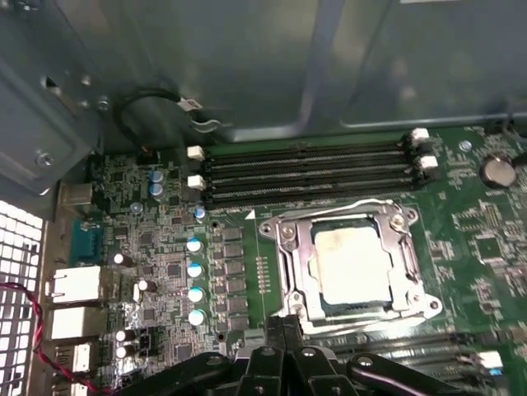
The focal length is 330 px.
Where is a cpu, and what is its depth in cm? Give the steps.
Pixel: (355, 262)
Opposite edges: (310, 269), (390, 261)
Apparent span = √((390 − 310)² + (269 − 261)²) = 80 px
Real span ≈ 4.9 cm
Distance = focal length × real span / apparent span = 330 × 4.9 / 80 = 20.2 cm
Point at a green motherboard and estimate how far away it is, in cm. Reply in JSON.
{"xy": [486, 240], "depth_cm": 20.8}
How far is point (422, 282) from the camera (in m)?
0.194
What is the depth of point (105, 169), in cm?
22.0
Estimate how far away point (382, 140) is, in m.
0.230
